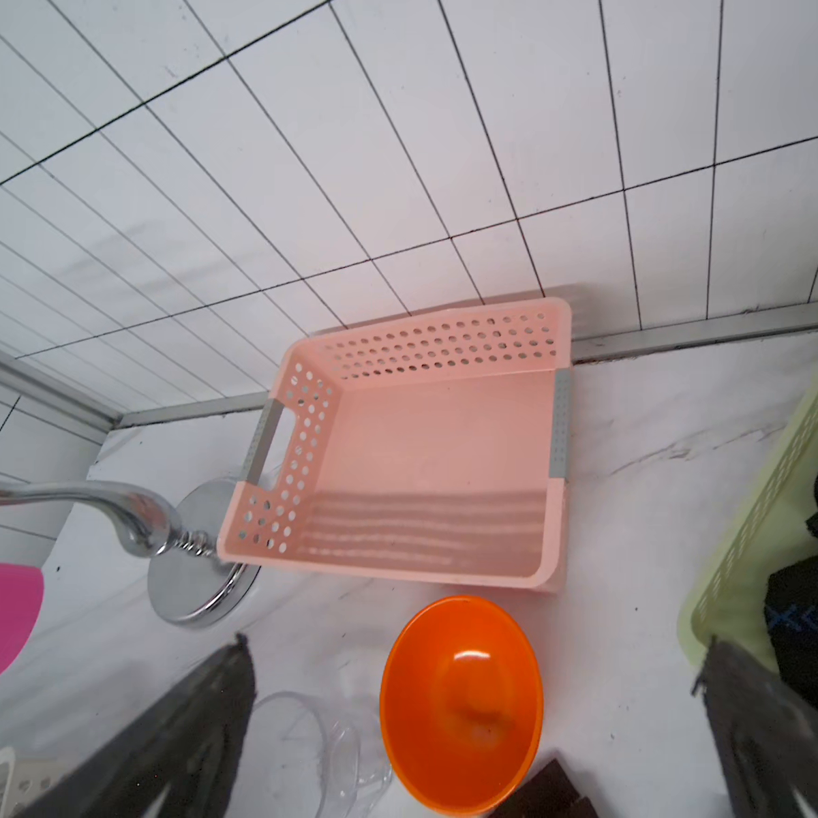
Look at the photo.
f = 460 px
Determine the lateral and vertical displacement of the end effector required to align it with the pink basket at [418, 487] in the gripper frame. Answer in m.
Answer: left: 0.057, down: 0.169
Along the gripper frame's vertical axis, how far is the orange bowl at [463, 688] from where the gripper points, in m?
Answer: down: 0.226
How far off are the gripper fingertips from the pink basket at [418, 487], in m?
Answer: 0.346
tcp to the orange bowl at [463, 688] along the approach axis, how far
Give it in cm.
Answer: 14.7
